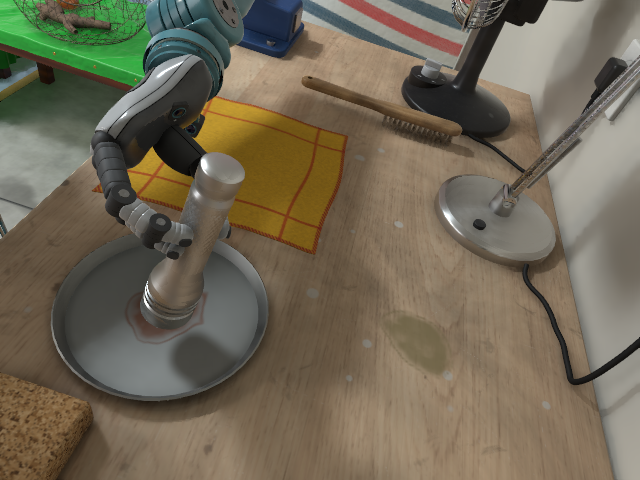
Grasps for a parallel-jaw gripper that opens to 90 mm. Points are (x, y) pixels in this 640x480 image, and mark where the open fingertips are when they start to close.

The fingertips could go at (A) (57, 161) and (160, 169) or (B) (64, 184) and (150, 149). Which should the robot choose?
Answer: A

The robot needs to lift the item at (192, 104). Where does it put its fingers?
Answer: [[122, 79], [208, 124]]

